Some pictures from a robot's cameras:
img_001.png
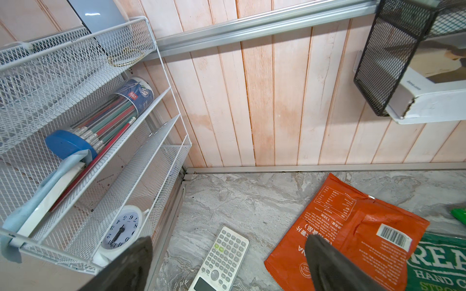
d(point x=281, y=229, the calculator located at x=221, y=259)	0.16 m
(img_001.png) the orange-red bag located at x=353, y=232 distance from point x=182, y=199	0.45 m
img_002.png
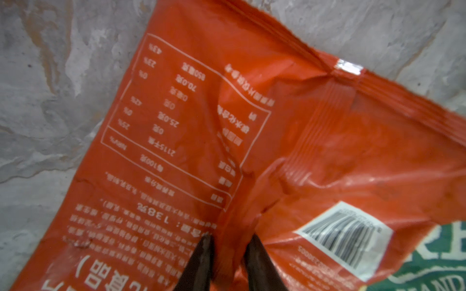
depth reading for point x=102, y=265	0.09 m
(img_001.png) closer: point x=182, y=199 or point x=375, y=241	point x=375, y=241
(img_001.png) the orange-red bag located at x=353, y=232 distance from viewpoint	0.35 m
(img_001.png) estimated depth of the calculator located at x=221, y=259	0.36 m
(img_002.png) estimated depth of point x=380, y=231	0.09 m
